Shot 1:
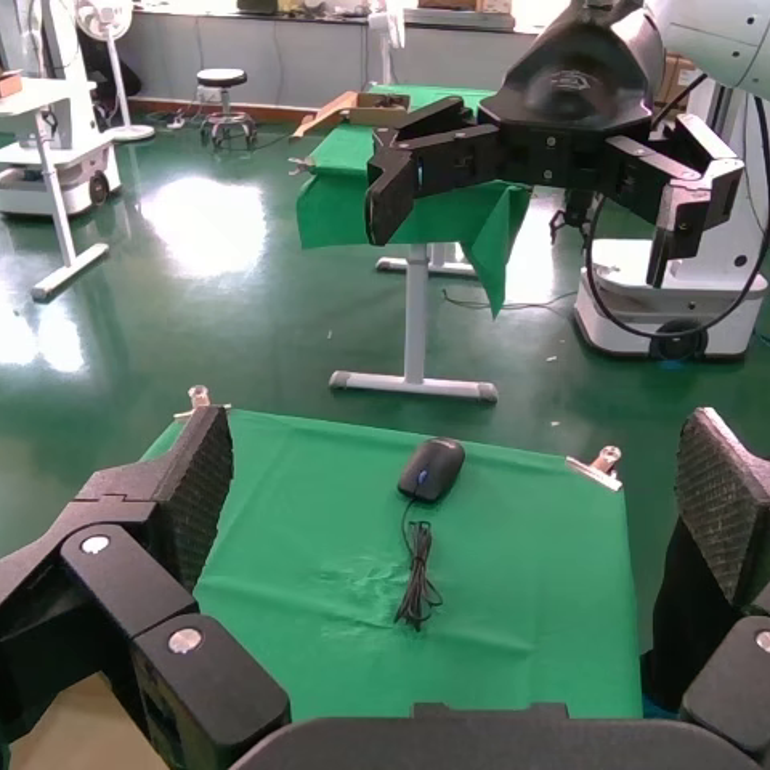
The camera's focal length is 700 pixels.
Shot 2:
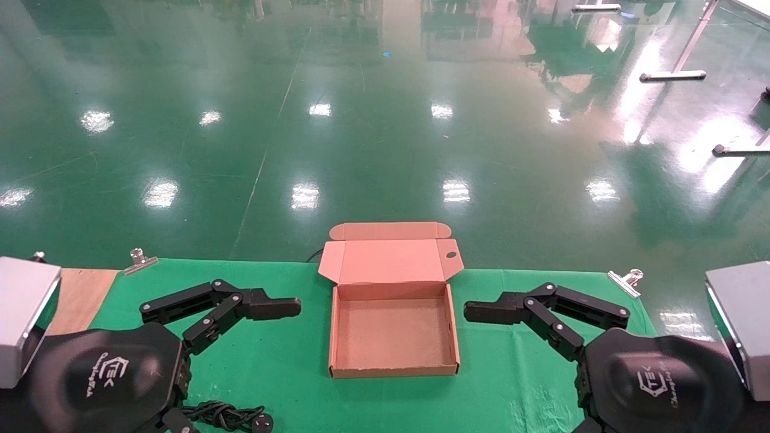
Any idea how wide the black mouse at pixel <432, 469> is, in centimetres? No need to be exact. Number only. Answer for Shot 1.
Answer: 6
